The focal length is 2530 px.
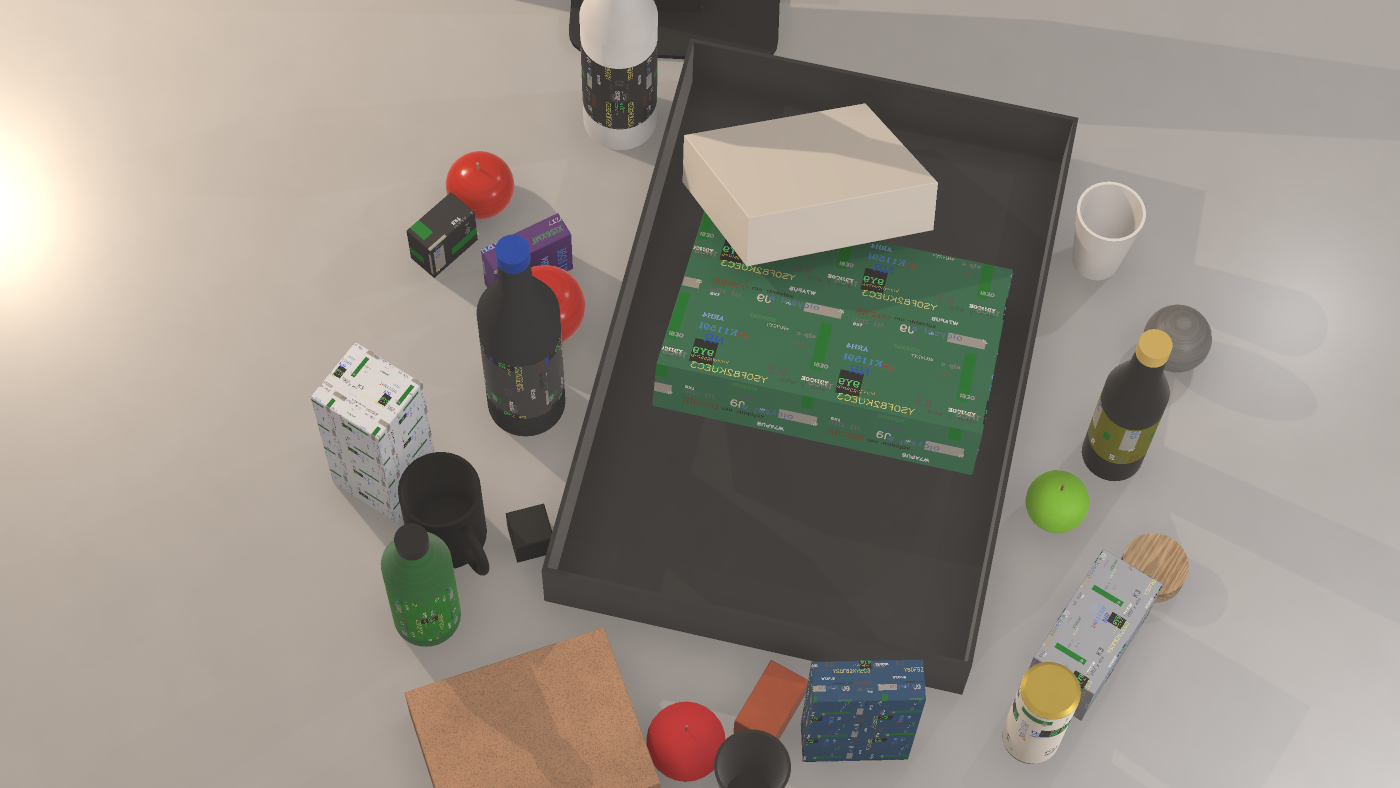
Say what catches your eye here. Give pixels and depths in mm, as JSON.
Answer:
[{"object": "box", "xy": [839, 347], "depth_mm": 2390}]

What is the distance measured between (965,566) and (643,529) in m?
0.31

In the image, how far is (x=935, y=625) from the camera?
237.5 centimetres

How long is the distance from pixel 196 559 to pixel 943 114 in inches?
34.24

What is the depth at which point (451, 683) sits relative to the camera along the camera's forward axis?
227.9 centimetres

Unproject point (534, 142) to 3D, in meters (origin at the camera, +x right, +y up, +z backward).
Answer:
(-0.170, 0.259, -2.603)

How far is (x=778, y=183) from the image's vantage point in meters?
2.44

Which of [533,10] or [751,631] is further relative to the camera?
[533,10]

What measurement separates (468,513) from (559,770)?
0.817 ft

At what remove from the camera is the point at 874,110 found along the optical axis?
8.551ft

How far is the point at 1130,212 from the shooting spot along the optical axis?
8.196 feet

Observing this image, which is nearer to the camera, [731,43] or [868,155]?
[868,155]

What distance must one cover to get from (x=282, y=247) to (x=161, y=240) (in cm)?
12.2

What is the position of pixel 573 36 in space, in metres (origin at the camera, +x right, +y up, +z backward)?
(-0.132, 0.374, -2.650)

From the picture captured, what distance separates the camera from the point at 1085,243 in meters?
2.48

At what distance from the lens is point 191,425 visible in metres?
2.45

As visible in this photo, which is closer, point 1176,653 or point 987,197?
point 1176,653

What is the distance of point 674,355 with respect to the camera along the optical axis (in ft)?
7.76
